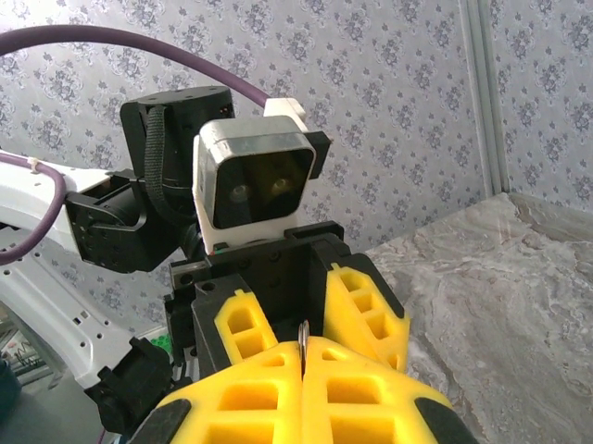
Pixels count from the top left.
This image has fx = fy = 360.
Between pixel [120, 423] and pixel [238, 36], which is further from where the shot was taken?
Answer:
pixel [238, 36]
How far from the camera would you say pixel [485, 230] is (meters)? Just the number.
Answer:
0.686
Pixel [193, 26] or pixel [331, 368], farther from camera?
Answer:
pixel [193, 26]
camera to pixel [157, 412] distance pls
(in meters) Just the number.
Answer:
0.061
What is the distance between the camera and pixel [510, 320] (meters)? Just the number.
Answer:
0.476
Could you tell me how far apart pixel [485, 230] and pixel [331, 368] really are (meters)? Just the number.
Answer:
0.705
